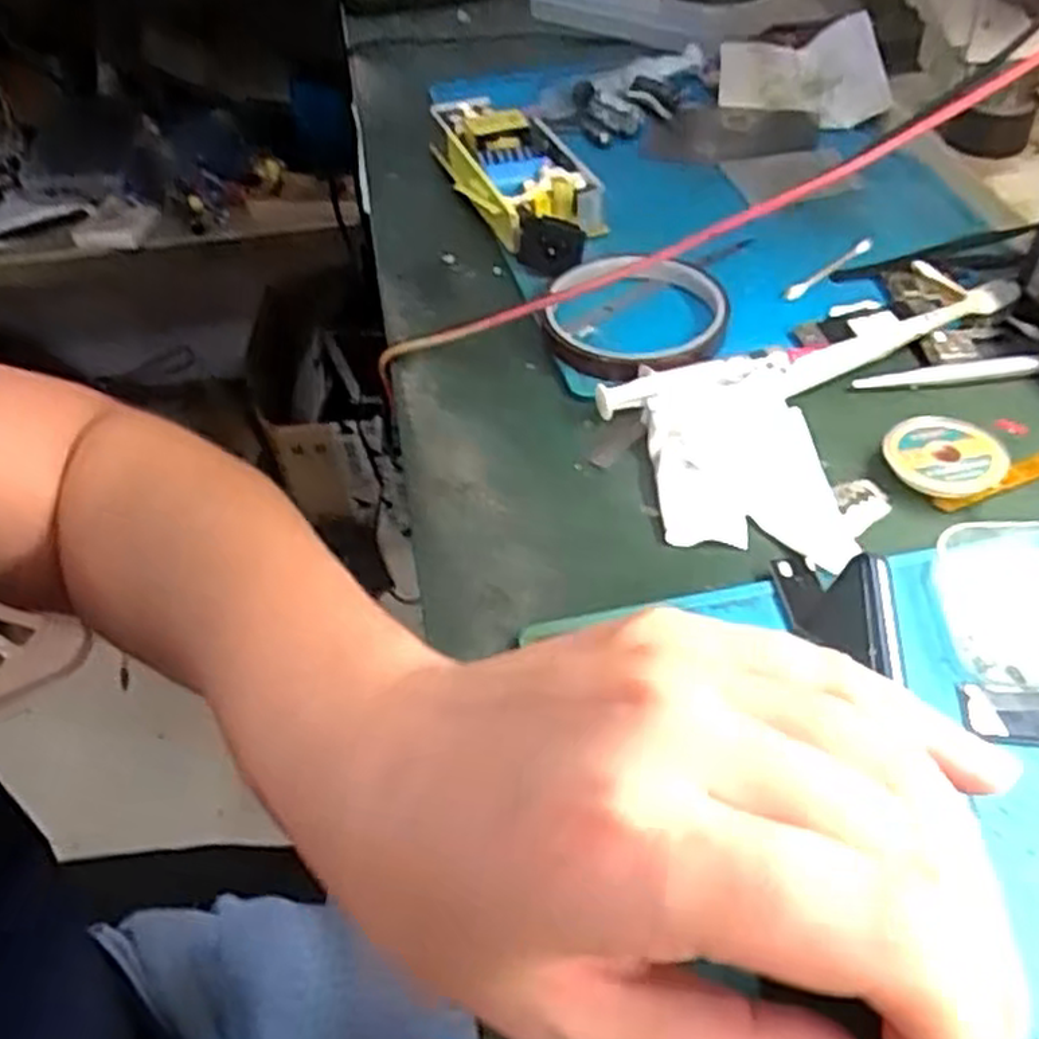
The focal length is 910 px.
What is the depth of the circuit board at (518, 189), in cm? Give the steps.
Endpoints: (432, 106), (584, 253)
Actual span: about 11.5 cm
Apparent span = sqrt((584 - 432)^2 + (253 - 106)^2) = 211 px
Depth = focal length * actual span / apparent span = 910 * 11.5 / 211 = 49.6 cm
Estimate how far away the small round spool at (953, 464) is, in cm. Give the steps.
Endpoints: (882, 458), (1010, 458)
Actual span: about 5.0 cm
Apparent span = 1010 - 882 = 128 px
Depth = focal length * actual span / apparent span = 910 * 5.0 / 128 = 35.5 cm
